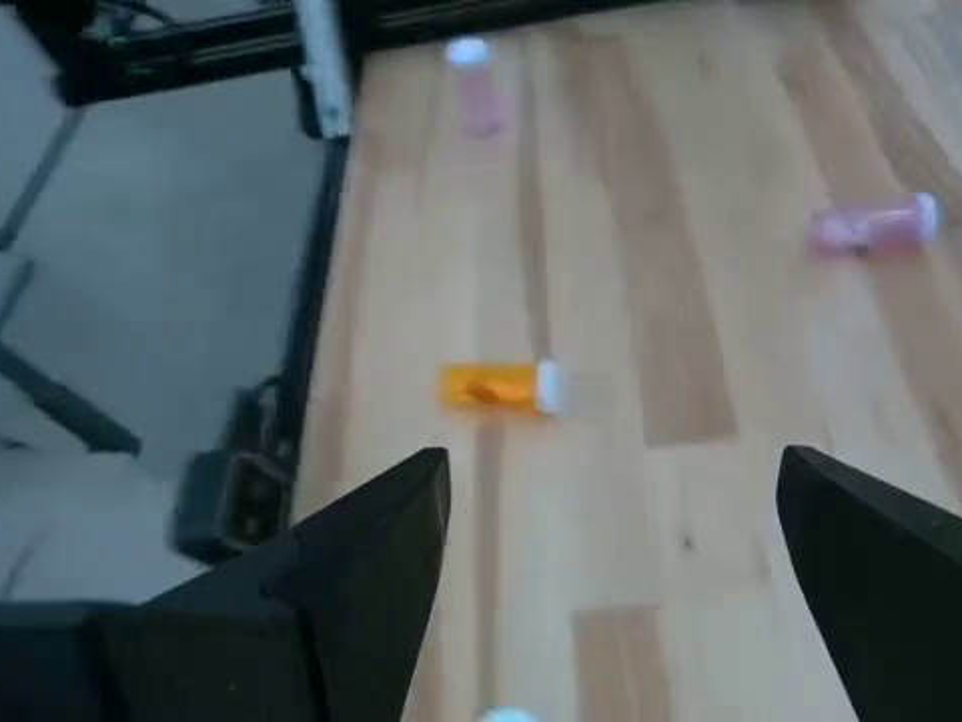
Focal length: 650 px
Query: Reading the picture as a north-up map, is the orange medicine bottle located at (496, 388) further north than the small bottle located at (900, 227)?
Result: no
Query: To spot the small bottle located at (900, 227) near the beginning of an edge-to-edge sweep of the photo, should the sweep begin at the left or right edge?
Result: right
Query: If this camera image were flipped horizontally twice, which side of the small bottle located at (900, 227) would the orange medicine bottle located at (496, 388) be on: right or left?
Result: left
